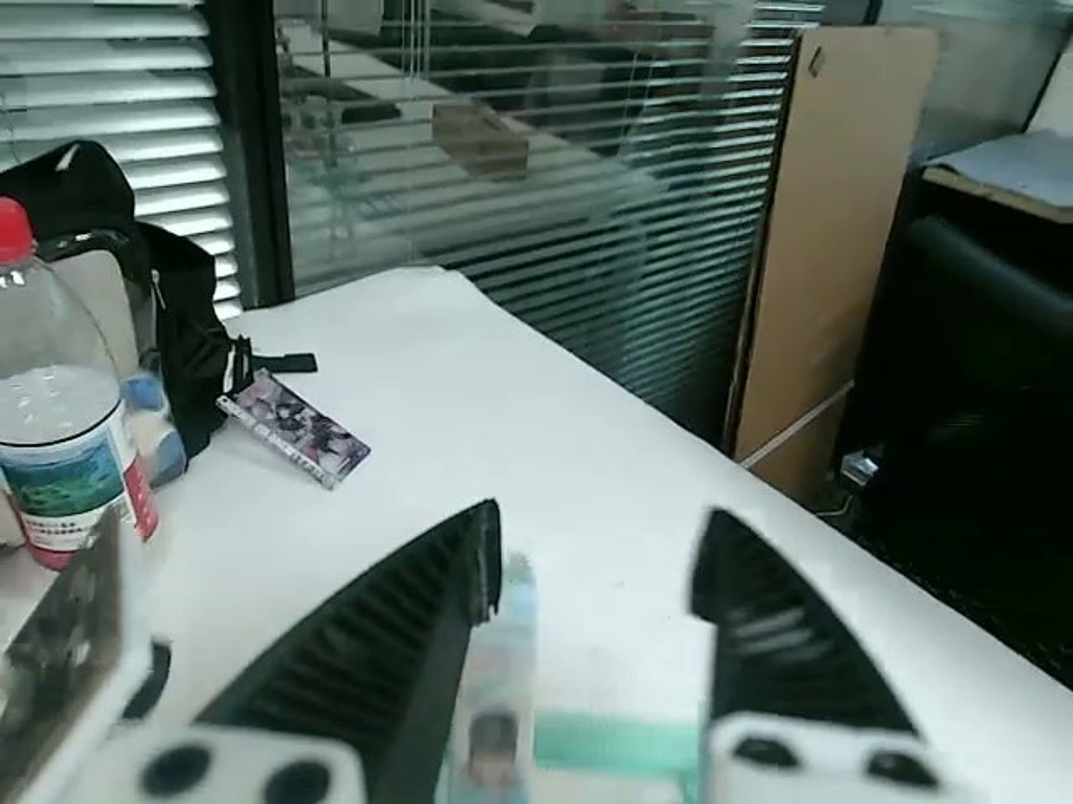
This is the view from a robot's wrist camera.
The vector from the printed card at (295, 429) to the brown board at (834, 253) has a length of 89.8 centimetres.
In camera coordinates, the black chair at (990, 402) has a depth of 53.1 centimetres.
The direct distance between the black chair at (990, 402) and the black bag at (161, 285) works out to 54.7 centimetres.
